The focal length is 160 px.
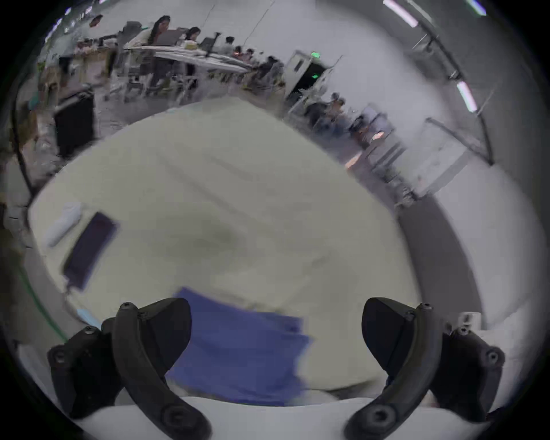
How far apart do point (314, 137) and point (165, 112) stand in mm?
3702

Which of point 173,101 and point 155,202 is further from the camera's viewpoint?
point 173,101

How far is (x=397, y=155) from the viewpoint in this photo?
4.946 metres

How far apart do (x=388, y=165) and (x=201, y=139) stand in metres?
7.095

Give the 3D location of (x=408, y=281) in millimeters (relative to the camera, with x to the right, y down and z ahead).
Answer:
(929, 427, 842)

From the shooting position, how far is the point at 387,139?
526.7 cm

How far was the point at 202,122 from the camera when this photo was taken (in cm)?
59.4

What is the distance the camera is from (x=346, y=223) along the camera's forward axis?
2.404ft

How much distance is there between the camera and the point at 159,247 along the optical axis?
273 mm

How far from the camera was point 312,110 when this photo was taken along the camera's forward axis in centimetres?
377.9

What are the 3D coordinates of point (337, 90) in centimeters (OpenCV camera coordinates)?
(240.3, -503.2, 467.5)

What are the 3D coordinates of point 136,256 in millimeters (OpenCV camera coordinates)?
(-267, 70, 235)

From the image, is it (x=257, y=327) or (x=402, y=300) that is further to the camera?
(x=402, y=300)

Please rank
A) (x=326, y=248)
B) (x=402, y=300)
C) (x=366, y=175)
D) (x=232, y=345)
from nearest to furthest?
(x=232, y=345) < (x=326, y=248) < (x=402, y=300) < (x=366, y=175)

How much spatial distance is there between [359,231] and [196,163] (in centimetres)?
77.9

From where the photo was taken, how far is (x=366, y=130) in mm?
5887

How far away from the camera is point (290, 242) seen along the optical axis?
0.470m

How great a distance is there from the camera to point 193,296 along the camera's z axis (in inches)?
10.37

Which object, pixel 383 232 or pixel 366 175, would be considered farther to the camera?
pixel 366 175

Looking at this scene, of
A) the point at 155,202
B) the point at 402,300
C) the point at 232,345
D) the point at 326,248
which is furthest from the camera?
the point at 402,300

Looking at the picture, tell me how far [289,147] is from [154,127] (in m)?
0.702

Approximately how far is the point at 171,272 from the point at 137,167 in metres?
0.311

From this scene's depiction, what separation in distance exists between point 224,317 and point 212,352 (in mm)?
75
